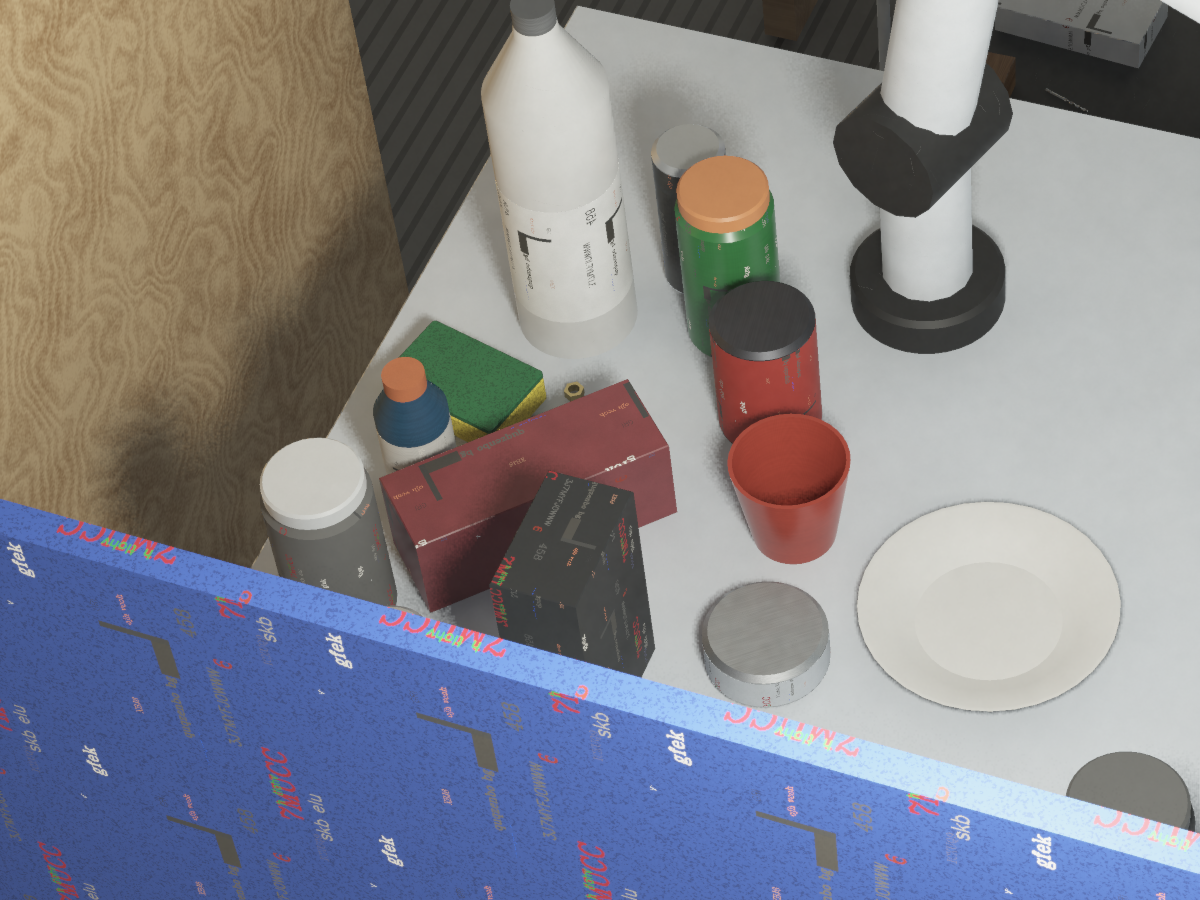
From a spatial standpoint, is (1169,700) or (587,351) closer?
(1169,700)

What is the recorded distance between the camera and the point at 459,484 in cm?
231.5

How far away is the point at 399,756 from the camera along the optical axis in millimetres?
1684

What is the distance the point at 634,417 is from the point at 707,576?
12.1cm

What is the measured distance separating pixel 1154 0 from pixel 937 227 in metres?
1.47

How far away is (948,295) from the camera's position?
243.3 cm

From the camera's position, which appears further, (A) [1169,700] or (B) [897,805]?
(A) [1169,700]

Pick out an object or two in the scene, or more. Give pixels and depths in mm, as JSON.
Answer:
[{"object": "bottle", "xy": [559, 187], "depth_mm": 2339}, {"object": "can", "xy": [766, 644], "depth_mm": 2252}]

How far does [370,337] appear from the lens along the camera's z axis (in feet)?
10.04

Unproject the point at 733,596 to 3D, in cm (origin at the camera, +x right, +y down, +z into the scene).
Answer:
(9.0, 9.9, 228.0)

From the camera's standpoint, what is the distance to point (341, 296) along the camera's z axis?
2.98m

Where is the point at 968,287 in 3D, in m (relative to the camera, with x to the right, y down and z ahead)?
(0.265, -0.117, 2.438)

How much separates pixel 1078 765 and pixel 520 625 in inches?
14.88

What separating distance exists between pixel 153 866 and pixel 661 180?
29.09 inches

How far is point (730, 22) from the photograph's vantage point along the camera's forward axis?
387.7cm

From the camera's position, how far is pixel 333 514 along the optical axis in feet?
7.29

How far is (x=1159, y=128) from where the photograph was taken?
145.05 inches

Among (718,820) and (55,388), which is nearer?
(718,820)
